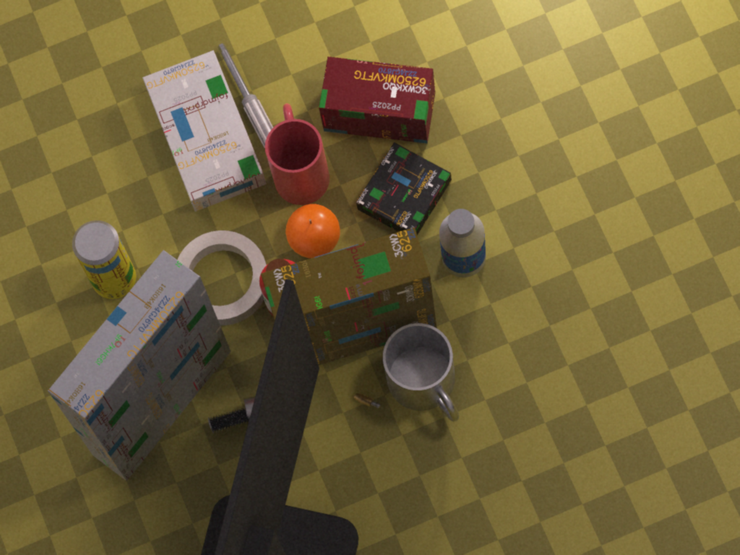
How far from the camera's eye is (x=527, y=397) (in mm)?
2785

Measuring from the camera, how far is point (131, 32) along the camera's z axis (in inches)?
116.50

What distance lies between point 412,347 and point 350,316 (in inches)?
5.89

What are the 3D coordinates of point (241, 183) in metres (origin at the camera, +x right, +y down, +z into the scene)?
(-0.151, -0.110, 2.853)

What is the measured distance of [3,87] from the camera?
2.947m

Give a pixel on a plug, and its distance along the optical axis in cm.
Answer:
(366, 400), 278.5 cm

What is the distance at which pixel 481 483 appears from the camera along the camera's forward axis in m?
2.757

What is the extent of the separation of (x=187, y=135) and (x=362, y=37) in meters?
0.248

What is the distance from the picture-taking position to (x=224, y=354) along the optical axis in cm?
280.8

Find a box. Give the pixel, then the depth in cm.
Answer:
(377, 100), 283.1 cm

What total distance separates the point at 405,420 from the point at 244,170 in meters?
0.350

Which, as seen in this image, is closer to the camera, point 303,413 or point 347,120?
point 303,413

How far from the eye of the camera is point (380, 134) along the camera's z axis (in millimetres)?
2884

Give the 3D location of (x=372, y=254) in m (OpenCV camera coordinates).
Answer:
(0.003, -0.025, 2.641)

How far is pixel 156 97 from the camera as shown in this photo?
9.481 ft

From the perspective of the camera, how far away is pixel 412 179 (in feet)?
9.343

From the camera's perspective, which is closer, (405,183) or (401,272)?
(401,272)

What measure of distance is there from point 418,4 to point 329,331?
470 mm
